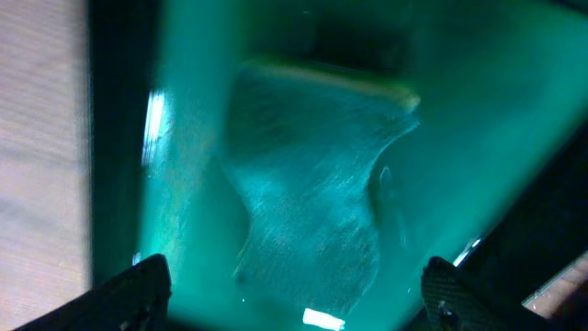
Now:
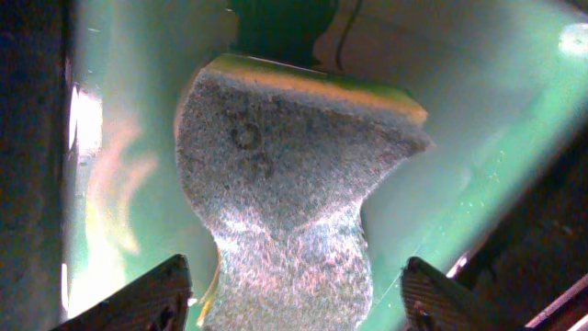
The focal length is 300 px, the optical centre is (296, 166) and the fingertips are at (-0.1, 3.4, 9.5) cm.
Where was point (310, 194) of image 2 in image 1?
[318, 163]
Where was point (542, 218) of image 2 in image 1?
[546, 205]
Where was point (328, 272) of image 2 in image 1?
[336, 237]
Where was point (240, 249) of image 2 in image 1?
[262, 211]
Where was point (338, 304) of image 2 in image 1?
[347, 267]
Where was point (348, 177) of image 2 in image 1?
[351, 150]
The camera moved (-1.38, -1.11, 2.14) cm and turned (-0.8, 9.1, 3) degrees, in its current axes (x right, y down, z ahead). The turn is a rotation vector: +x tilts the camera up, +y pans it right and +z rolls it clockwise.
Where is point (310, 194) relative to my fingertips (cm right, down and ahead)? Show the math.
Same point in image 1: (318, 163)
Lens distortion: small
Corrected for the turn = (318, 163) rotated by (0.8, -9.1, -3) degrees = (270, 159)
Shift in x = 270 - 310 = -40 px
Pixels from centre = 270 - 296 = -26 px
Depth = (focal length * move right - pixels from centre * move ahead) / shift = (300 * (-1.38) - (-26) * 2.14) / (-40) = (-414 - (-55.64)) / (-40) = -358.36 / (-40) = 9.0 cm
Right of the camera = (x - centre x) * depth / focal length = (310 - 296) * 9.0 / 300 = 0.4 cm
Down from the camera = (y - centre y) * depth / focal length = (194 - 166) * 9.0 / 300 = 0.8 cm
Offset = (right, down, depth) - fingertips = (0.4, 0.8, 9.0) - (-0.1, 3.4, 9.5) = (0.5, -2.6, -0.5) cm
Would closing now pinch that exact spot? no
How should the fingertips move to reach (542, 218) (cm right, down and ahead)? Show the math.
Same point in image 1: (546, 205)
Lens distortion: small
Corrected for the turn = (546, 205) rotated by (0.8, -9.1, -3) degrees = (475, 186)
Shift in x = 475 - 542 = -67 px
Pixels from centre = 475 - 296 = 179 px
Depth = (focal length * move right - pixels from centre * move ahead) / shift = (300 * (-1.38) - 179 * 2.14) / (-67) = (-414 - 383.06) / (-67) = -797.06 / (-67) = 11.9 cm
Right of the camera = (x - centre x) * depth / focal length = (542 - 296) * 11.9 / 300 = 9.8 cm
Down from the camera = (y - centre y) * depth / focal length = (218 - 166) * 11.9 / 300 = 2.1 cm
Offset = (right, down, depth) - fingertips = (9.8, 2.1, 11.9) - (-0.1, 3.4, 9.5) = (9.9, -1.3, 2.4) cm
Would closing now pinch that exact spot? no
